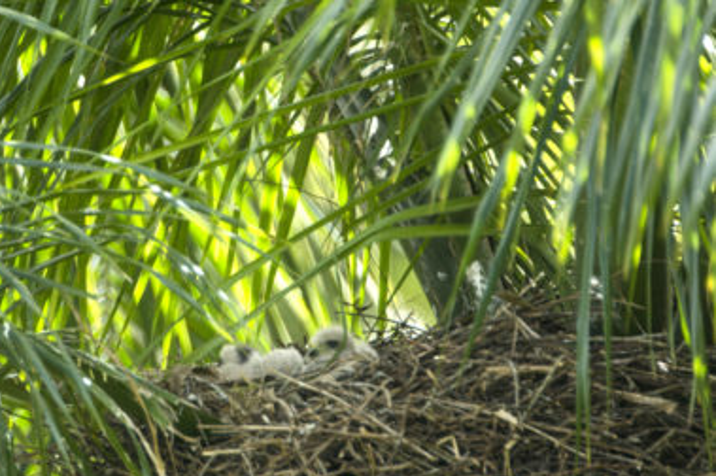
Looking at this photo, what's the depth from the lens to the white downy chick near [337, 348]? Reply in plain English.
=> The camera is 3.00 m from the white downy chick near [337, 348].
